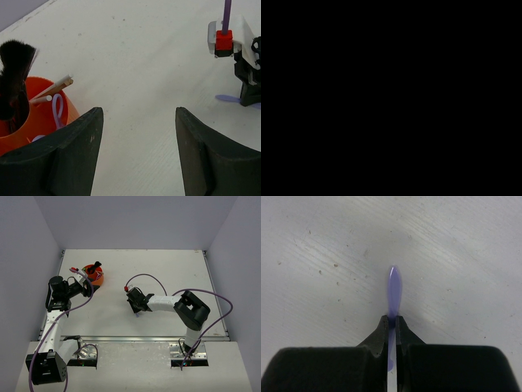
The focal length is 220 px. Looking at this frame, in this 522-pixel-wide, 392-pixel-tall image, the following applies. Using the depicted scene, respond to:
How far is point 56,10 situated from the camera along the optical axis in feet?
1.85

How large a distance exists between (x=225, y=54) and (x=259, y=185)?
256mm

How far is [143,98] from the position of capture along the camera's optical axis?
0.42 metres

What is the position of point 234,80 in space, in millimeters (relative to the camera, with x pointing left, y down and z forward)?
(-201, -35, 414)

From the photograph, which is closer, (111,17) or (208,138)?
(208,138)

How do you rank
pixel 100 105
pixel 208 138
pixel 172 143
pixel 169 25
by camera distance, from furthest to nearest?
1. pixel 169 25
2. pixel 100 105
3. pixel 172 143
4. pixel 208 138

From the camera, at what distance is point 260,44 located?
290mm

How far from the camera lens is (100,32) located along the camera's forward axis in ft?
1.67

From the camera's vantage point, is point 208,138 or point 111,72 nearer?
point 208,138

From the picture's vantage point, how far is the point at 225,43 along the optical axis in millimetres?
259

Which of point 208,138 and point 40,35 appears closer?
point 208,138

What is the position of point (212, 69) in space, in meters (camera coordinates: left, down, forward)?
(-0.163, -0.056, 0.431)

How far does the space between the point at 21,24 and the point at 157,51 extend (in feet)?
1.12

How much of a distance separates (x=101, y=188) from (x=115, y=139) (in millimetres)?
81

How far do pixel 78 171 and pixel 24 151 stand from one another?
0.03 meters

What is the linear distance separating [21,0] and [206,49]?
448 millimetres

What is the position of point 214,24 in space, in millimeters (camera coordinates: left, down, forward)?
(-111, -98, 283)

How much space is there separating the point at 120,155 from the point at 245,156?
32.3 centimetres

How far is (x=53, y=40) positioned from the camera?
0.52 m

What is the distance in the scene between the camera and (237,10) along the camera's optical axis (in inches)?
19.57

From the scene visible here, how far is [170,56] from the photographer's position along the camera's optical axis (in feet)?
1.50

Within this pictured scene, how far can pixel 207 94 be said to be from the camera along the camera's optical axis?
1.337 ft

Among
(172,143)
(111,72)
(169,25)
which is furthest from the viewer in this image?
(169,25)
